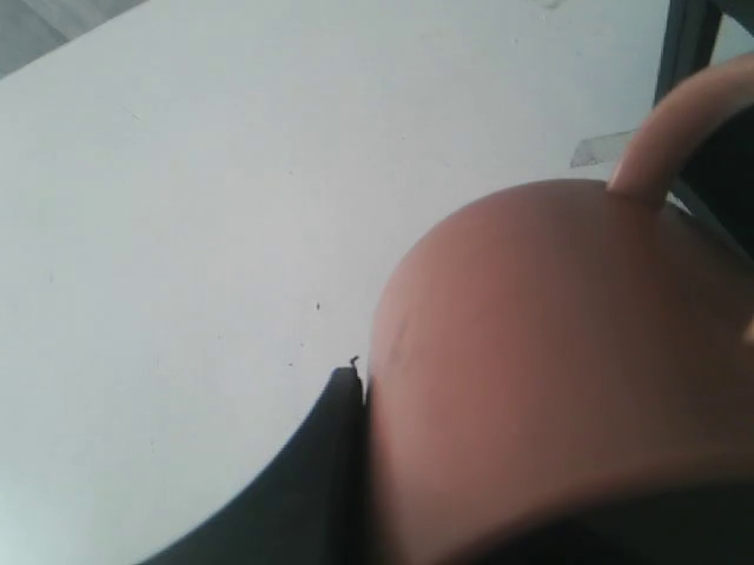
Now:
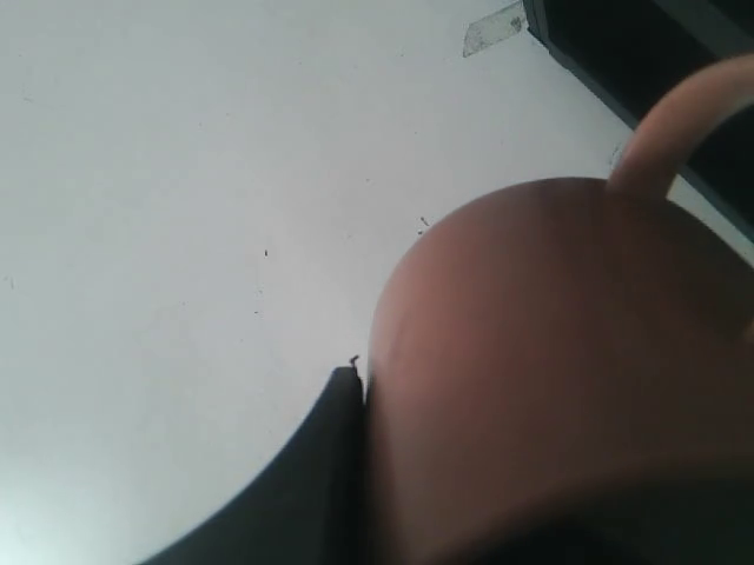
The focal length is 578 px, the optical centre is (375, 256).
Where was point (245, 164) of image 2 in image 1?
[320, 219]
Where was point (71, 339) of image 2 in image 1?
[87, 350]
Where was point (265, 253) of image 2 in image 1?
[315, 310]
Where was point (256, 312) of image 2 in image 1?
[289, 369]
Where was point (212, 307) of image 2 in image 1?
[244, 353]
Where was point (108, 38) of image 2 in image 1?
[222, 79]
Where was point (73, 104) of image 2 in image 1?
[169, 128]
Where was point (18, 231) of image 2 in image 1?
[73, 231]
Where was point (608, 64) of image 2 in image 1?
[724, 204]
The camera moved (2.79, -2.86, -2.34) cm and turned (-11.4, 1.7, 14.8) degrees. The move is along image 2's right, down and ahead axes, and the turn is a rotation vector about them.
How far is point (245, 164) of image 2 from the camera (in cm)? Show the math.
In image 1: (320, 219)
Lens distortion: small
Without the rotation = (320, 219) rotated by (11.4, -1.7, -14.8) degrees = (278, 120)
Disparity in y = 120 - 164 = -44 px
Pixels from centre = 120 - 256 = -136 px
Depth = (focal length × move down - pixels from centre × move ahead) / disparity = (578 × (-2.86) - (-136) × (-2.34)) / (-44) = (-1653.08 - 318.24) / (-44) = -1971.32 / (-44) = 44.8 cm
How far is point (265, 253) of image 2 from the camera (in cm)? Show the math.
In image 1: (315, 310)
Lens distortion: small
Without the rotation = (315, 310) rotated by (11.4, -1.7, -14.8) degrees = (299, 212)
Disparity in y = 212 - 253 = -41 px
Pixels from centre = 212 - 256 = -44 px
Depth = (focal length × move down - pixels from centre × move ahead) / disparity = (578 × (-2.86) - (-44) × (-2.34)) / (-41) = (-1653.08 - 102.96) / (-41) = -1756.04 / (-41) = 42.8 cm
